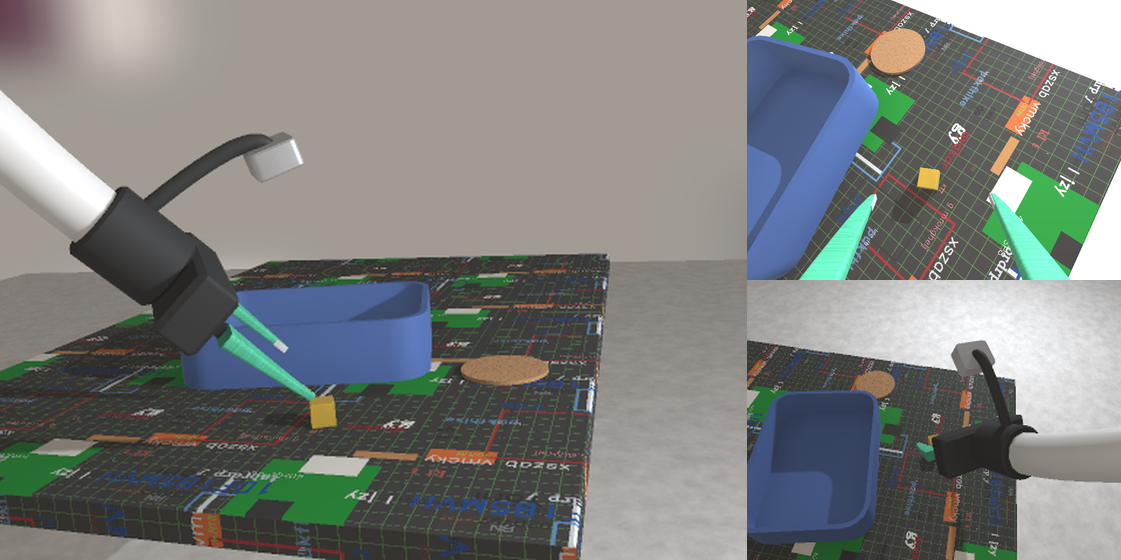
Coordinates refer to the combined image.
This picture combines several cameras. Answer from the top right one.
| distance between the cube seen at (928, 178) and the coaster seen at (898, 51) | 21.7 cm. |
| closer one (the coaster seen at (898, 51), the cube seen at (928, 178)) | The cube. |
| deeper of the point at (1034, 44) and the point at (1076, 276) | The point at (1034, 44). |
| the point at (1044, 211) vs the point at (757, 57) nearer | The point at (1044, 211). |
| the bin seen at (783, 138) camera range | 27.4 cm. |
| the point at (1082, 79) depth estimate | 24.8 cm. |
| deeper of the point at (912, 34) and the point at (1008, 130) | The point at (912, 34). |
